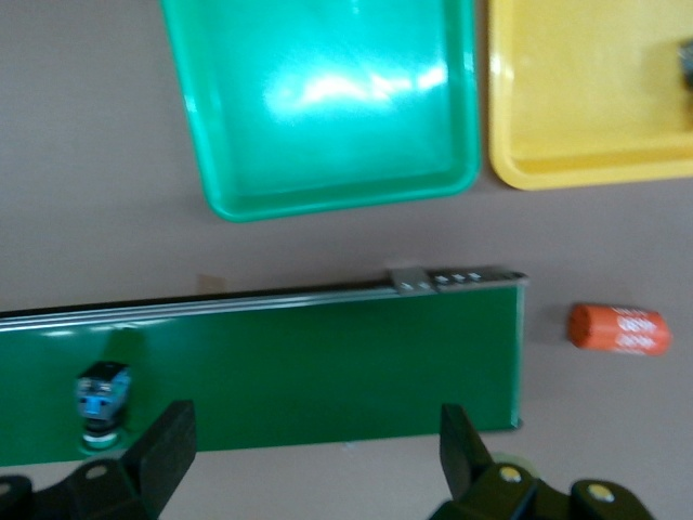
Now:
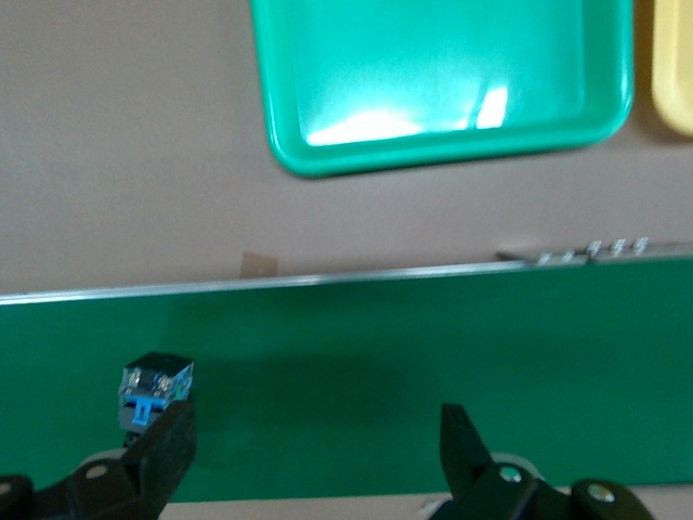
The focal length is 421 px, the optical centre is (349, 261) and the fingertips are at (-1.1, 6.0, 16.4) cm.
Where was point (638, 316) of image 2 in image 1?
[470, 326]
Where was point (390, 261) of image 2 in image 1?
[308, 279]
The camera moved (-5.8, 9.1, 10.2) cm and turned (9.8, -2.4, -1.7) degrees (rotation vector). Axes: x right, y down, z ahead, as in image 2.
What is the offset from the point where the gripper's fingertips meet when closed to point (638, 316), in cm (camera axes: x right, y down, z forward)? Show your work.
Same point in image 1: (470, 326)
Lens distortion: small
With the camera's turn undone = (470, 326) rotated by (-9.8, 2.4, 1.7) degrees = (492, 408)
Disparity in x = 492 - 638 = -146 px
Pixels from centre = 492 - 349 = 143 px
Depth = (focal length · move right - pixels from centre · move ahead) / disparity = (421 · (-5.8) - 143 · 10.2) / (-146) = (-2441.8 - 1458.6) / (-146) = -3900.4 / (-146) = 26.7 cm
Right of the camera ≈ 18.6 cm
Down from the camera ≈ 3.5 cm
Offset = (right, down, depth) - fingertips = (18.6, 3.5, 26.7) - (-1.1, 6.0, 16.4) = (19.7, -2.5, 10.3) cm
If I closed now, would that point be between the fingertips? no
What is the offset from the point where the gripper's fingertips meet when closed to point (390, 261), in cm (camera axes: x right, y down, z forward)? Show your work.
Same point in image 1: (308, 279)
Lens distortion: small
With the camera's turn undone = (308, 279) rotated by (-9.8, 2.4, 1.7) degrees = (323, 351)
Disparity in y = 351 - 261 = 90 px
Pixels from centre = 351 - 261 = 90 px
Depth = (focal length · move down - pixels from centre · move ahead) / disparity = (421 · 9.1 - 90 · 10.2) / 90 = (3831.1 - 918) / 90 = 2913.1 / 90 = 32.4 cm
Right of the camera = (x - centre x) · depth / focal length = (390 - 349) · 32.4 / 421 = 3.2 cm
Down from the camera = (y - centre y) · depth / focal length = (261 - 261) · 32.4 / 421 = 0.0 cm
Offset = (right, down, depth) - fingertips = (3.2, 0.0, 32.4) - (-1.1, 6.0, 16.4) = (4.3, -6.0, 16.0) cm
If I closed now, would that point be between the fingertips? no
